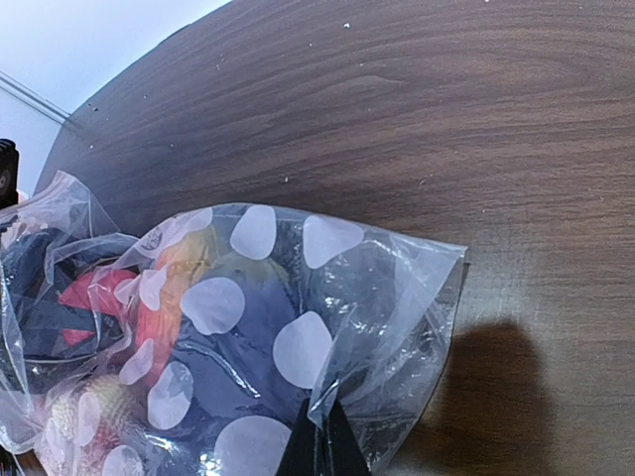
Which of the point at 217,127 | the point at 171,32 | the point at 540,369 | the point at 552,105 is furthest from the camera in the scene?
the point at 171,32

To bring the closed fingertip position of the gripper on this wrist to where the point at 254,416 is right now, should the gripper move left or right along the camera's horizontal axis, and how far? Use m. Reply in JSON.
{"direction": "left", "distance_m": 0.023}

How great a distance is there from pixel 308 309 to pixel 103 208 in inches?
12.13

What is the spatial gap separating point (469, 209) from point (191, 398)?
0.14m

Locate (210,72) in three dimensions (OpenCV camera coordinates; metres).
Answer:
(-0.110, -0.161, 0.294)

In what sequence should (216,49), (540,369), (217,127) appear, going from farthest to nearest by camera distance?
(216,49), (217,127), (540,369)

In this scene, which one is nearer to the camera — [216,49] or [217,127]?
[217,127]

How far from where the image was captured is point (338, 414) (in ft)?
0.26

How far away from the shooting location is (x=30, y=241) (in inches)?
6.55

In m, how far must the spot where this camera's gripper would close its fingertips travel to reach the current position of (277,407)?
0.02

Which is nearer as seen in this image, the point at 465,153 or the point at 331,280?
the point at 331,280

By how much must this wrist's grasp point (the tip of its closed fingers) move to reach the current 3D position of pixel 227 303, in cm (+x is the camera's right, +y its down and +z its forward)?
(-3.5, -3.1, 2.1)

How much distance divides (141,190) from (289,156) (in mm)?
166

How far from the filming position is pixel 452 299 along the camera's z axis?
130 millimetres

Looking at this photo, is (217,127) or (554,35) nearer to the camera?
(554,35)

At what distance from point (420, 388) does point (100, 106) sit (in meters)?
0.62

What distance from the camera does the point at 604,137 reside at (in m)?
0.12

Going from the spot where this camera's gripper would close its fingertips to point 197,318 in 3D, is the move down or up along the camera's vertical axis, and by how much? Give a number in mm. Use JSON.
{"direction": "up", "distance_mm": 25}

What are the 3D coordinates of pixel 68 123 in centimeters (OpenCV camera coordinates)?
(-57.3, -25.5, 58.1)

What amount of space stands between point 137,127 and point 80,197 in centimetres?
18.6

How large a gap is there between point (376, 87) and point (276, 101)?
76mm

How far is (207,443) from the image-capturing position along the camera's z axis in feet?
0.30

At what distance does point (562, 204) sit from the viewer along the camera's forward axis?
119 mm

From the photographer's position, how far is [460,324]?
0.13m

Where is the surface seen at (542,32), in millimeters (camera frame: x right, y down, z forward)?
(132, -123, 146)

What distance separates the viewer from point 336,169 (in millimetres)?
181

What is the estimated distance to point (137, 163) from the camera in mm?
303
